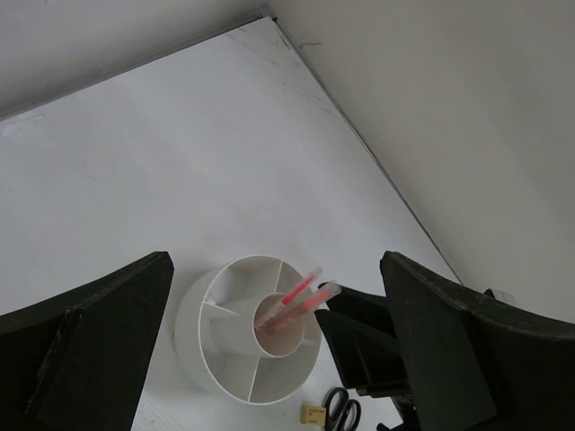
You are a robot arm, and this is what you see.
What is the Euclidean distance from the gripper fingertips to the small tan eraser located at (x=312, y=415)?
It's 391 mm.
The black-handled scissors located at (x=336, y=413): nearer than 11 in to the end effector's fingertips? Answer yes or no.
No
